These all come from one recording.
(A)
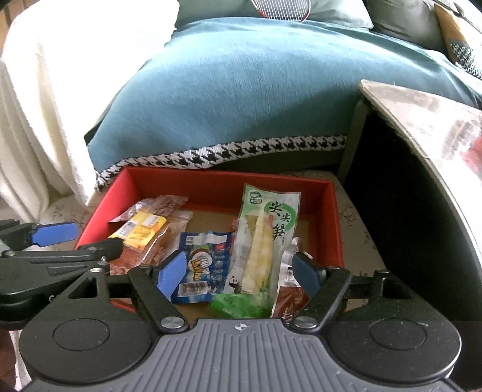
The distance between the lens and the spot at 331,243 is 216 millimeters.
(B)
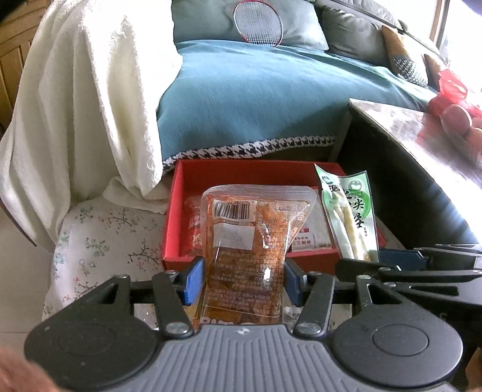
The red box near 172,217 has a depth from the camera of 268 millimeters.
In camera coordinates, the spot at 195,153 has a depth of 341 millimeters.
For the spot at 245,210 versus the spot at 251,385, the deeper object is the spot at 245,210.
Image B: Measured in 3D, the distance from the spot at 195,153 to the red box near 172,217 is 122 millimeters.
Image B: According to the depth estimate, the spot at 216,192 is 173 millimeters from the camera.
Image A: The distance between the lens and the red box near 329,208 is 241 millimeters.
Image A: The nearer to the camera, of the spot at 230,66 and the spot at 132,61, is the spot at 230,66.
